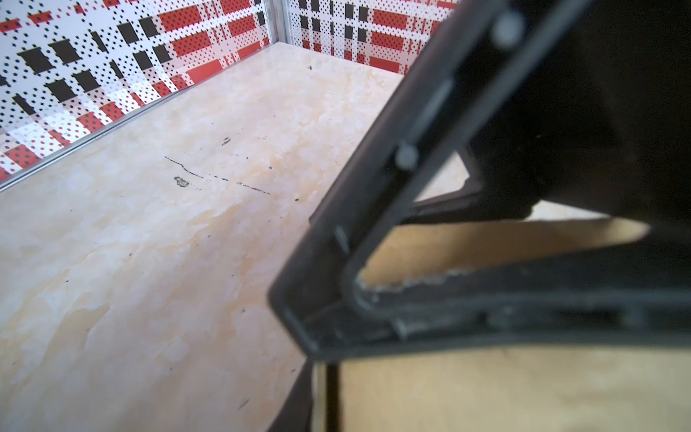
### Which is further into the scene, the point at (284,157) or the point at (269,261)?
point at (284,157)

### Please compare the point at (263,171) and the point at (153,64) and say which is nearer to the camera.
point at (263,171)

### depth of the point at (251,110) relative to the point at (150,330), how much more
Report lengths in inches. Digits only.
7.1

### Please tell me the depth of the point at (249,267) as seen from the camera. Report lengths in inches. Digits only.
8.4

